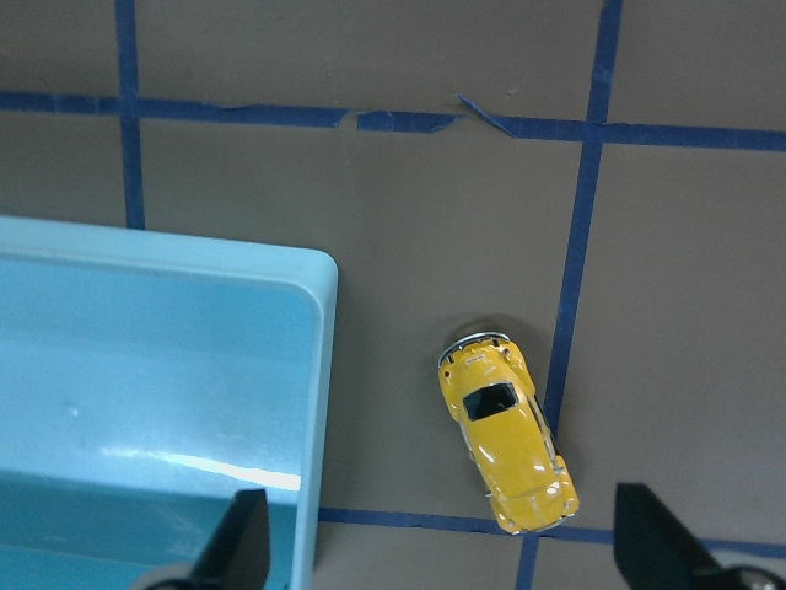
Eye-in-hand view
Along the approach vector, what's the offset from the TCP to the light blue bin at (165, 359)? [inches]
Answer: 6.7
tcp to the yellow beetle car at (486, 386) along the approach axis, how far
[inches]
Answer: 5.2
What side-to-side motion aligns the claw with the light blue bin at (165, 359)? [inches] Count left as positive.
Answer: 5.7
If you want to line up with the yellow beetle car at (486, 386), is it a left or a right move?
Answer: right
